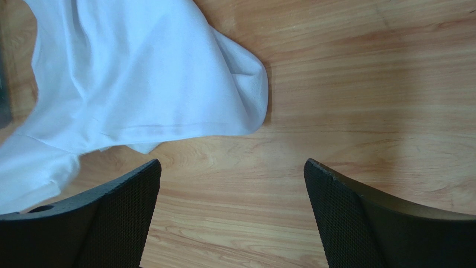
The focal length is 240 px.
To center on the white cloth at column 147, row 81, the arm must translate left.
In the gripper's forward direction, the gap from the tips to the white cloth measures 12 centimeters.
